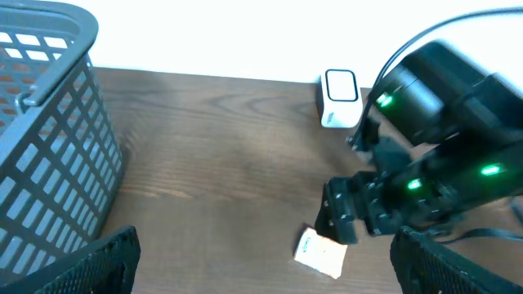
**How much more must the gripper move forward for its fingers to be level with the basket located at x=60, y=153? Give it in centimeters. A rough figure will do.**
About 18 cm along the axis.

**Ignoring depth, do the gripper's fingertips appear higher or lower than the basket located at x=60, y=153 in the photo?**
In the photo, the gripper's fingertips appear lower than the basket located at x=60, y=153.

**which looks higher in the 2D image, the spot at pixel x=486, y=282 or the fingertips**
The fingertips are higher in the 2D image.

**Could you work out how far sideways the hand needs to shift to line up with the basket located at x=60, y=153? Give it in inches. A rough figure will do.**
I'd say 9 in to the left.

